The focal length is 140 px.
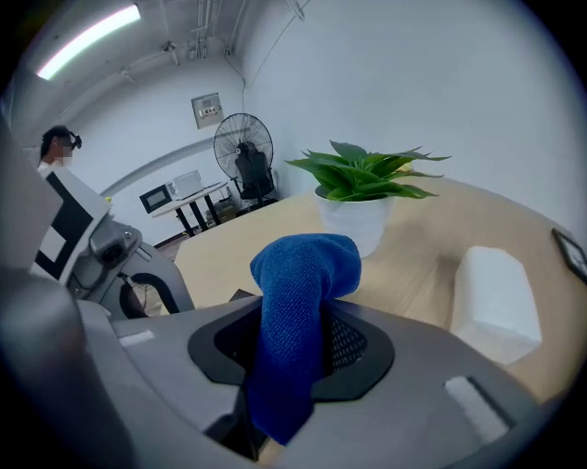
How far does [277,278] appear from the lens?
82mm

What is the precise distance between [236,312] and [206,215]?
257.2cm

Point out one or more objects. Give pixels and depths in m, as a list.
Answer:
- blue cloth [299, 303]: 0.071 m

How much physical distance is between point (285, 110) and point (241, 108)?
1.447 m

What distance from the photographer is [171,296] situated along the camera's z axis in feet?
0.342

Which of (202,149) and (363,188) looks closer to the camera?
(363,188)

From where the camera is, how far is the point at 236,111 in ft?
6.261

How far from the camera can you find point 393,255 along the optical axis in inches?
7.22

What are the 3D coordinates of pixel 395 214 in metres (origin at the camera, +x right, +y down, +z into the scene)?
(0.229, -0.045, 0.273)

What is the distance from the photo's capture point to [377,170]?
0.411 ft

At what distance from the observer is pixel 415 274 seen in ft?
0.482

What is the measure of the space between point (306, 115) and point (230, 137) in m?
1.003

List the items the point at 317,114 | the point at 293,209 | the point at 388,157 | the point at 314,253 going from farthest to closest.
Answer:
the point at 317,114 → the point at 293,209 → the point at 388,157 → the point at 314,253

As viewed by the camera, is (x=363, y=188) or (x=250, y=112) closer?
(x=363, y=188)

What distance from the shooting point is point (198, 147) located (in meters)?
1.907

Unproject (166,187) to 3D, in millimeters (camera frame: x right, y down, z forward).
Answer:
(-1547, -566, 1319)

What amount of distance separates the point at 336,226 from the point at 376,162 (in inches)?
3.37

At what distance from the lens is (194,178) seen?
4.172 feet
